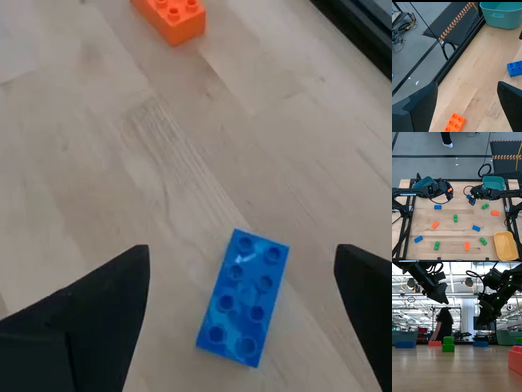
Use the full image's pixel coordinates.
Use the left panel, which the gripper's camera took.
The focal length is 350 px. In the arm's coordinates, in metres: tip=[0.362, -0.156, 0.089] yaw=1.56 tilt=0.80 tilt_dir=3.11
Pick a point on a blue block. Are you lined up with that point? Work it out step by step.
Blue block: at (242, 294)
Going straight down, the gripper lands at: (226, 298)
Offset right in the picture ~ 0.008 m
Offset up in the picture ~ 0.002 m
Picture right, in the arm's axes = (cos(yaw), sin(yaw)) = (cos(1.56), sin(1.56)) = (0.011, 1.000)
Picture up, in the arm's axes = (-sin(yaw), cos(yaw)) = (-1.000, 0.011)
Move = offset right * picture right + offset up * picture up = 0.008 * (0.011, 1.000) + 0.002 * (-1.000, 0.011) = (-0.002, 0.008) m
Target = tip + move = (0.362, -0.156) + (-0.002, 0.008) = (0.360, -0.148) m
Distance to move = sqrt((-0.002)**2 + 0.008**2) = 0.008 m
Lined up (within 0.02 m)? 0.008 < 0.02, so yes
